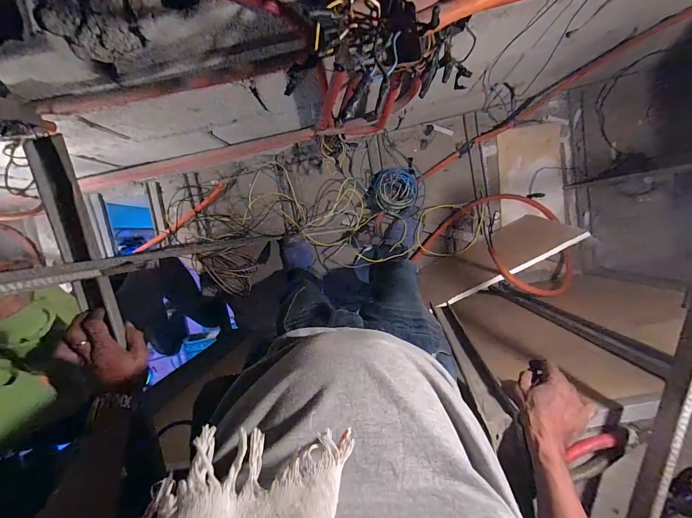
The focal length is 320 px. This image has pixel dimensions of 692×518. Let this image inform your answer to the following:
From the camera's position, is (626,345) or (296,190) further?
(296,190)

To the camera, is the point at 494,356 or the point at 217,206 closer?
the point at 494,356

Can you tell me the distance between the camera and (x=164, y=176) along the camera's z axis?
147.9cm

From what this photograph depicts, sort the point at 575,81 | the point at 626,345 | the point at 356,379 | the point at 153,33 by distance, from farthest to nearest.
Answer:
the point at 575,81, the point at 626,345, the point at 153,33, the point at 356,379

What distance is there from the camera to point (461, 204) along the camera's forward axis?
1398 millimetres

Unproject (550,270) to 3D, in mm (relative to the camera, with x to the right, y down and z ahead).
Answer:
(929, 54, 1448)

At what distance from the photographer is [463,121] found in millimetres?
1351

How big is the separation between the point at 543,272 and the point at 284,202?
48.31 inches

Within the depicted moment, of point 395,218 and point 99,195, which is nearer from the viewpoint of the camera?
point 395,218

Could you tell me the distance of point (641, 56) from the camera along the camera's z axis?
3.660 feet

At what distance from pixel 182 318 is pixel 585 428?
1430mm

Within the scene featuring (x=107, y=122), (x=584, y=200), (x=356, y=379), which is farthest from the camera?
(x=584, y=200)

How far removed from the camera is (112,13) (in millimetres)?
531

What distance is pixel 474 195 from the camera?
1417 millimetres

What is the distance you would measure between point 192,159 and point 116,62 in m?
0.864

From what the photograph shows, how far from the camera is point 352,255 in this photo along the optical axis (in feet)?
4.701

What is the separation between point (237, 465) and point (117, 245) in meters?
1.762

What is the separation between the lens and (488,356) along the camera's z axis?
2.782 feet

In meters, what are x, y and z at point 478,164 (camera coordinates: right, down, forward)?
(0.574, -0.412, 1.387)

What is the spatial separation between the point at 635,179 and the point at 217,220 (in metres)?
1.840

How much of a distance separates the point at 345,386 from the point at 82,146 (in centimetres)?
114.5

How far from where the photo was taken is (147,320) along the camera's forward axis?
4.270 ft

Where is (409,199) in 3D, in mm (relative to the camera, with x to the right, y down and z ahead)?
(266, -249, 1336)
